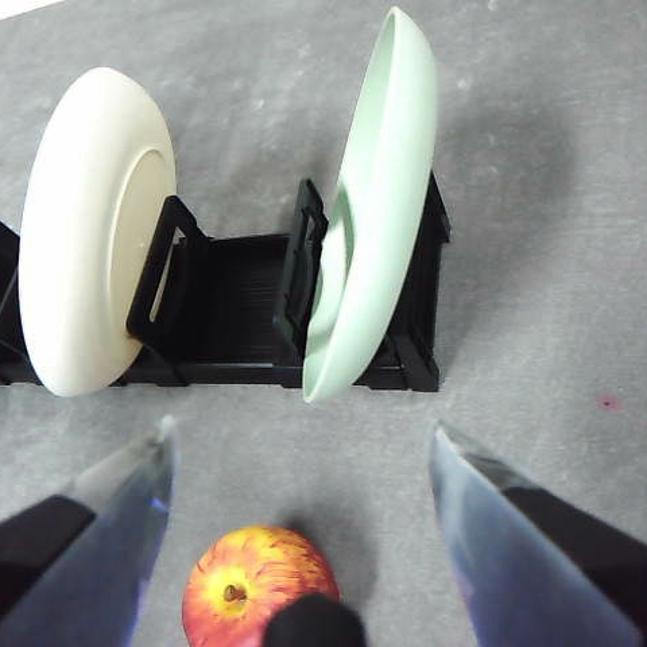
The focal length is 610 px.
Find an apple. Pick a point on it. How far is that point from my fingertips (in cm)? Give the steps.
Where the fingertips would meet: pixel (304, 439), depth ≈ 13.4 cm
Apple: pixel (255, 593), depth ≈ 27.8 cm
Ahead = object depth - fingertip depth = 27.8 - 13.4 = 14.4 cm
Right of the fingertips ≈ -2.2 cm
Down from the fingertips ≈ 9.8 cm
Distance = √(ahead² + right² + down²) = √(14.4² + (-2.2)² + 9.8²) = 17.6 cm
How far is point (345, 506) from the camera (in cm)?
34.7
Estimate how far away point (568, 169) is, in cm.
39.3
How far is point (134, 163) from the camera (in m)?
0.33
